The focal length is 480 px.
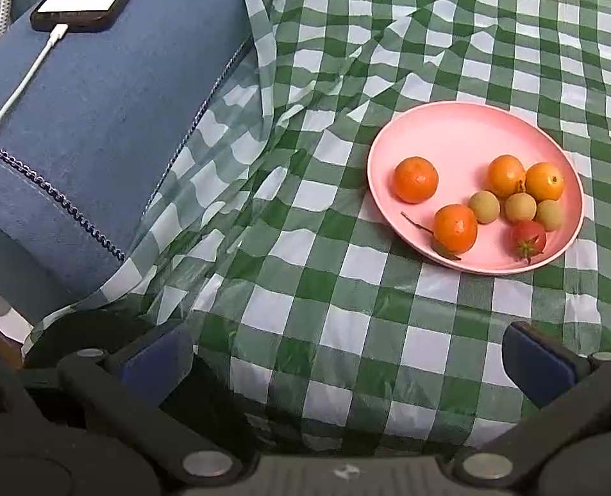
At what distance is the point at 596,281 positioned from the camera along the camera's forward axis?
1.116 ft

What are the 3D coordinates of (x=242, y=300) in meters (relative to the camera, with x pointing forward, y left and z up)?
(0.352, 0.047, -0.039)

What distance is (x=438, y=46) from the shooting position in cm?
51.9

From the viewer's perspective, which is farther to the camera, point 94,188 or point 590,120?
point 590,120

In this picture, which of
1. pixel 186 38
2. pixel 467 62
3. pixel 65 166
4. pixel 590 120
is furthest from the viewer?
pixel 467 62

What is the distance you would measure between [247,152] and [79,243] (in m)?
0.186

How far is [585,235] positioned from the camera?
0.368 metres

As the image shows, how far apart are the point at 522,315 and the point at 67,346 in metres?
0.329

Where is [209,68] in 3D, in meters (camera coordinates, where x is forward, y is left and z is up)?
(0.429, 0.095, 0.171)

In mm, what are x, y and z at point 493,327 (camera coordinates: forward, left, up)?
(335, -140, -62)

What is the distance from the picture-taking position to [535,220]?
0.372 m

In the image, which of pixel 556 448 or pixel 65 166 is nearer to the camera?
pixel 556 448

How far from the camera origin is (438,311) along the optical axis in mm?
347

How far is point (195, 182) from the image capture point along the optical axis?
386 millimetres

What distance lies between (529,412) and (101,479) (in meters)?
0.314

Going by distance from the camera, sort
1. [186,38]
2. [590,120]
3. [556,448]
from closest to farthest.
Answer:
[556,448] < [186,38] < [590,120]

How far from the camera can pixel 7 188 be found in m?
0.244

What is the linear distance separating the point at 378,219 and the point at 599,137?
27.9 centimetres

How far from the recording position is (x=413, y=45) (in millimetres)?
519

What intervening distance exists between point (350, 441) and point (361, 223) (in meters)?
0.175

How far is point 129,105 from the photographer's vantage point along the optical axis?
321 mm

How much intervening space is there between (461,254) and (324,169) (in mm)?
145

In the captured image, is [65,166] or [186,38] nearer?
[65,166]
